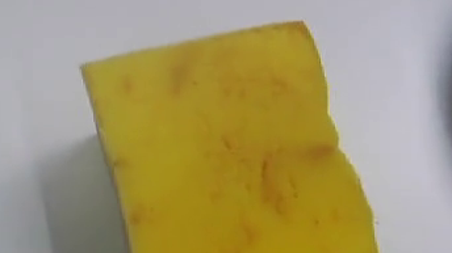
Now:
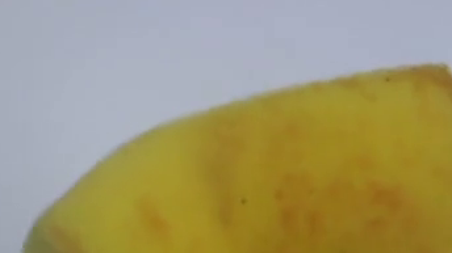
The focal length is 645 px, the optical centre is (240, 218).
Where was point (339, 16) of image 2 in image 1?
out of view
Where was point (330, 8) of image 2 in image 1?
out of view
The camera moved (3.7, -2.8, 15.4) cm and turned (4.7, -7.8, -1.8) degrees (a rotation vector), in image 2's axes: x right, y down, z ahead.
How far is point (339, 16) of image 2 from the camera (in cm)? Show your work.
Match in image 1: out of view, so can't triangulate
Estimated depth: about 21.7 cm
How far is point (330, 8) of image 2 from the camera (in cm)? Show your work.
Match in image 1: out of view, so can't triangulate
Estimated depth: about 21.8 cm
